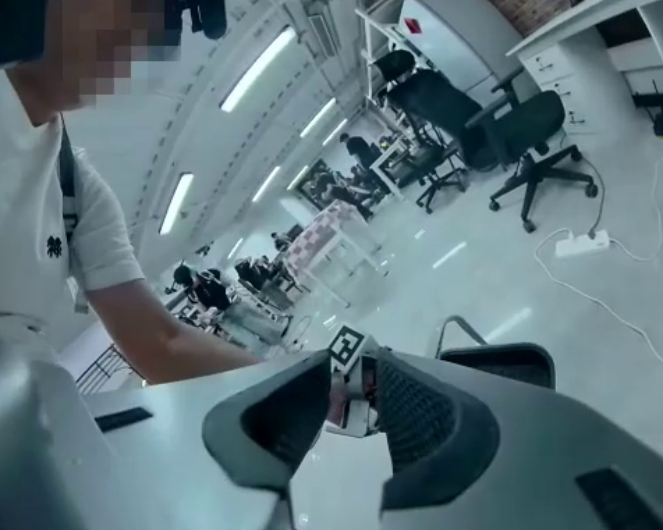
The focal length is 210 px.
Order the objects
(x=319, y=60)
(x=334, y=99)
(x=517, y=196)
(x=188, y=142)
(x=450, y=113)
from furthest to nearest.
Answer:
(x=334, y=99)
(x=319, y=60)
(x=188, y=142)
(x=517, y=196)
(x=450, y=113)

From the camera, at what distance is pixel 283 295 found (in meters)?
4.162

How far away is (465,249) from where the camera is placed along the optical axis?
1.135m

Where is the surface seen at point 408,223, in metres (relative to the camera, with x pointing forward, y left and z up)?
(2.245, -0.870, 0.471)

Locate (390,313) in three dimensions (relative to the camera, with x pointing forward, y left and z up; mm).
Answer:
(1381, -398, -336)

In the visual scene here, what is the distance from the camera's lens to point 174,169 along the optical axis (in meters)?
2.377

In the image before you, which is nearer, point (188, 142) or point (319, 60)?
point (188, 142)

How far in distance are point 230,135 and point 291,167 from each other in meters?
1.633

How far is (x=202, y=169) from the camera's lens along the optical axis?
10.138ft

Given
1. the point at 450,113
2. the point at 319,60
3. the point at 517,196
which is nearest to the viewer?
the point at 450,113

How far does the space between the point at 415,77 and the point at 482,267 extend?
46.01 inches

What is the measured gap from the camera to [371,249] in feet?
8.601

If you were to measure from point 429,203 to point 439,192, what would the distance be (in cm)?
36.9

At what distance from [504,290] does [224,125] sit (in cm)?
379.8

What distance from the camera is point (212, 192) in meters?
3.988

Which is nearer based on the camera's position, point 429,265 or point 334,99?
point 429,265

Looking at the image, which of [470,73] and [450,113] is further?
[470,73]

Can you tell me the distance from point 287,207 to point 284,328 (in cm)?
257.2

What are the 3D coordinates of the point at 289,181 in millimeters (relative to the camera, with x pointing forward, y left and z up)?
(4518, 979, 1864)

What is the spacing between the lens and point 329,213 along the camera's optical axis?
1.635m

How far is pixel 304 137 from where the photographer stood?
4162mm

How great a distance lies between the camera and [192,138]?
227.8 cm

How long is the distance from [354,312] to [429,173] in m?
1.509
